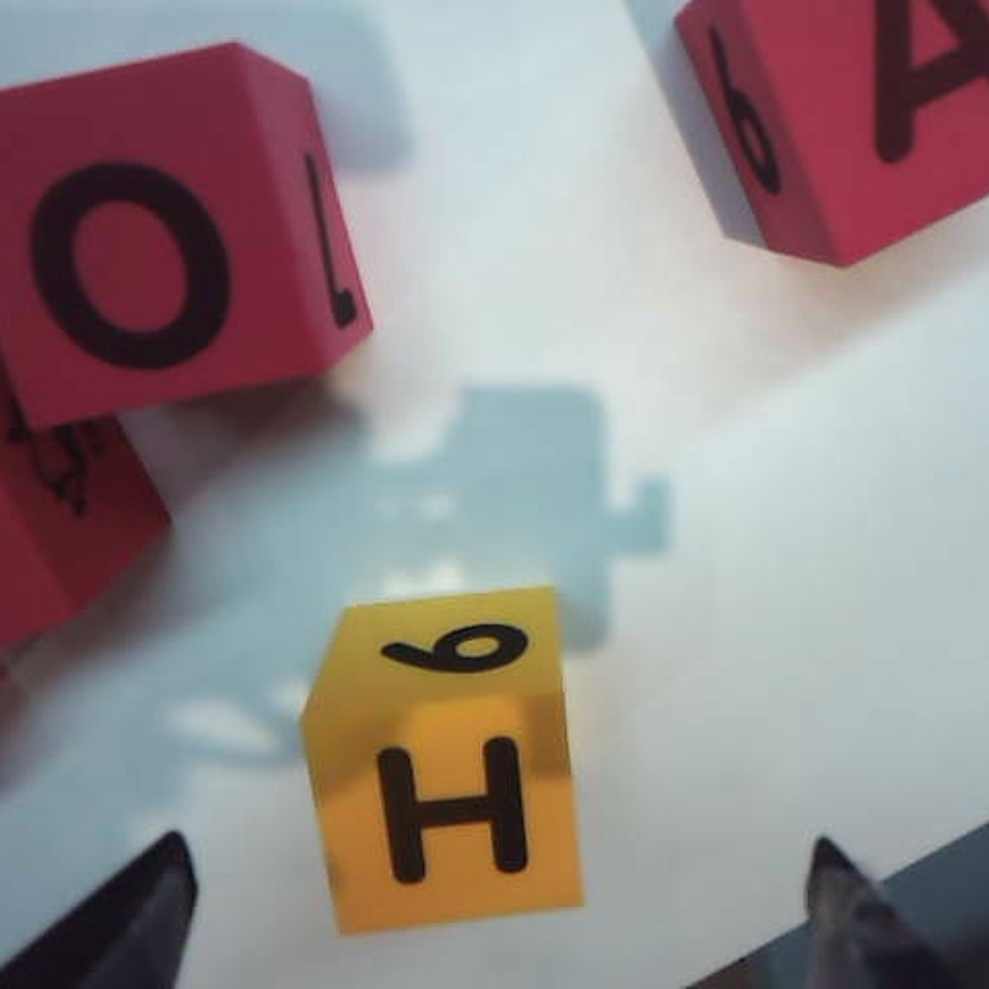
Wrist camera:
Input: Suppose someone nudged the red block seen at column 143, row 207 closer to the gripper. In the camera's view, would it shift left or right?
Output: right
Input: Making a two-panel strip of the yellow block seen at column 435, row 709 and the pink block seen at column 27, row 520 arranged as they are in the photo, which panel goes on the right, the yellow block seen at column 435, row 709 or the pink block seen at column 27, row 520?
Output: the yellow block
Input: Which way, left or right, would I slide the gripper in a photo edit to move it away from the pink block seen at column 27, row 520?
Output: right
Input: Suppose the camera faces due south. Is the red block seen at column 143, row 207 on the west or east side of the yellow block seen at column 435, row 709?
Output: east
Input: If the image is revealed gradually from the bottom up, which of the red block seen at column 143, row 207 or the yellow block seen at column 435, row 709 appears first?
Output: the yellow block
